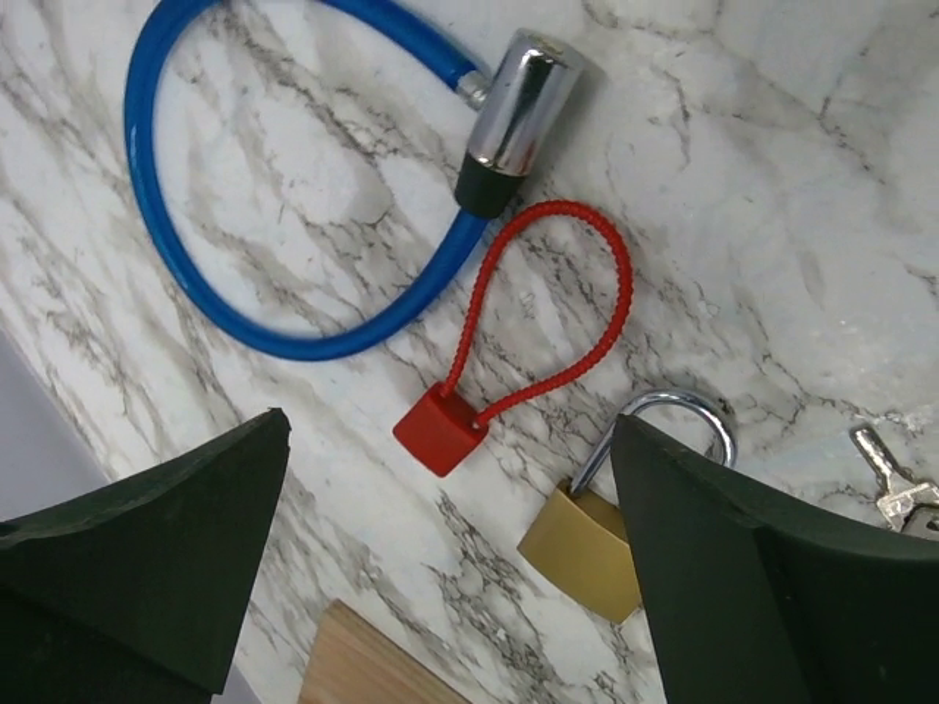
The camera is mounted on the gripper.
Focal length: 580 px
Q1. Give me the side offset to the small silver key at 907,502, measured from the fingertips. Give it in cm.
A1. Right: 15.3 centimeters.

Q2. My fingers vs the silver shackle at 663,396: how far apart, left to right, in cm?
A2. Right: 7.8 centimeters.

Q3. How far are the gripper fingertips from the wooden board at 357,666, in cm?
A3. 30.1 centimeters.

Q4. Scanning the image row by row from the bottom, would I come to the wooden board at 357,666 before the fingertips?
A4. Yes.

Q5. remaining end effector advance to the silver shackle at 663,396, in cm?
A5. 4.7 centimeters.

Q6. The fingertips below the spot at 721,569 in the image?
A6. No.

